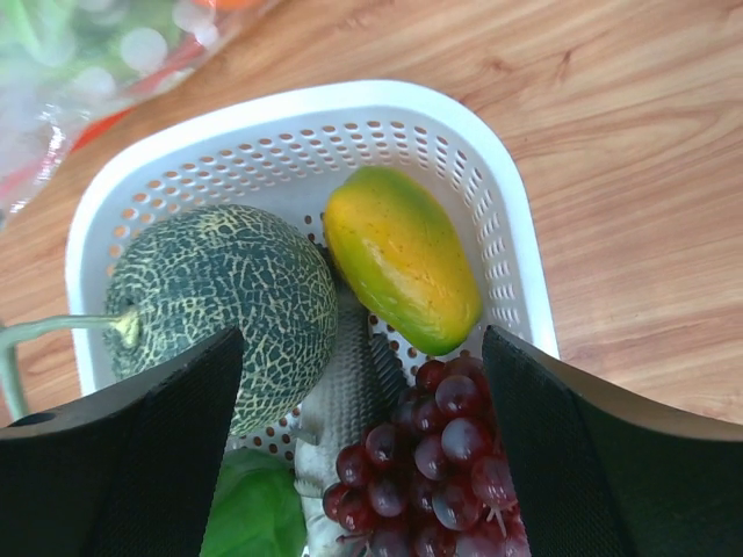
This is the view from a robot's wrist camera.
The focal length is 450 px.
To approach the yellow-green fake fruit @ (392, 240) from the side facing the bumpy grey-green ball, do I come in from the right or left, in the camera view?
left
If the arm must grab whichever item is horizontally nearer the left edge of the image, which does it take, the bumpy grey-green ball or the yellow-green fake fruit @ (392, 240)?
the bumpy grey-green ball
